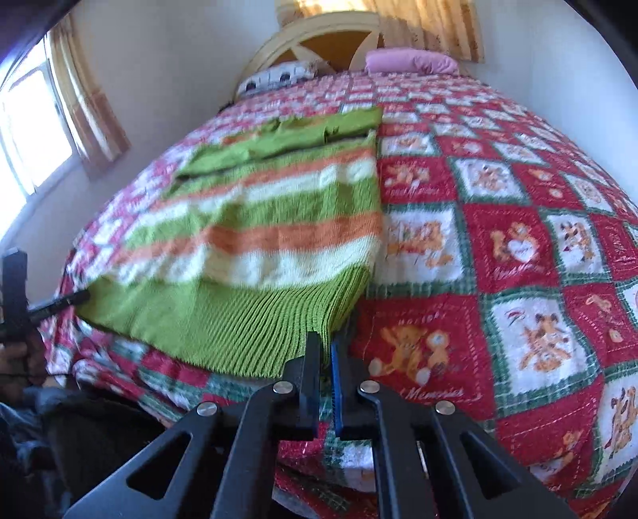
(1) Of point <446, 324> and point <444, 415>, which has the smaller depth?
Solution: point <444, 415>
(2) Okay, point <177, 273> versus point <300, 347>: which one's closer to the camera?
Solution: point <300, 347>
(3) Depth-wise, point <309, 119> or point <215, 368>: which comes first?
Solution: point <215, 368>
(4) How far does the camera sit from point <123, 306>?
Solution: 23.5 cm
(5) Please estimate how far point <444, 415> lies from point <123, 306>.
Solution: 33.8 cm
